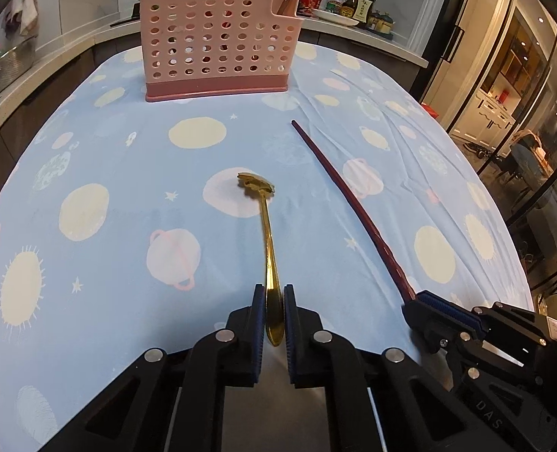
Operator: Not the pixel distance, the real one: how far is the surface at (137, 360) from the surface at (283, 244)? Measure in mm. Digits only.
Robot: 107
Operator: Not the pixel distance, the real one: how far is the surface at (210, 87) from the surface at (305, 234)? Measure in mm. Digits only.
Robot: 211
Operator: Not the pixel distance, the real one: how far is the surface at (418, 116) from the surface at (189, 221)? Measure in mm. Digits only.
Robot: 422
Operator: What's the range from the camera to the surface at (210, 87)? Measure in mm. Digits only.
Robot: 232
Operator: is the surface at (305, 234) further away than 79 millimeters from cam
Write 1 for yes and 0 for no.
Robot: 1
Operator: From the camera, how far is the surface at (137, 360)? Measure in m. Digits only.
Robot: 0.059
